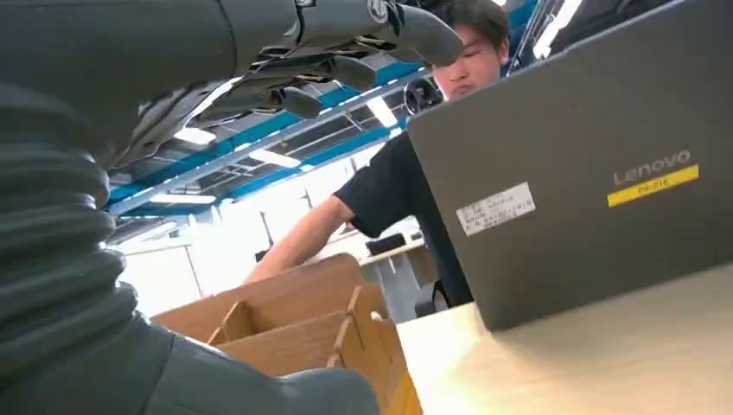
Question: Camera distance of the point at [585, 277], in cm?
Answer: 36.4 cm

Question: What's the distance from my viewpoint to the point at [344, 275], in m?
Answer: 0.246 m

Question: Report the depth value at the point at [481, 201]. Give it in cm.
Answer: 33.3 cm

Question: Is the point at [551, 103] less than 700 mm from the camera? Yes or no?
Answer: yes

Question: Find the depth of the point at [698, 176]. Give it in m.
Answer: 0.318 m

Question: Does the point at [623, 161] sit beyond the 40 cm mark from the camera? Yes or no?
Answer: no

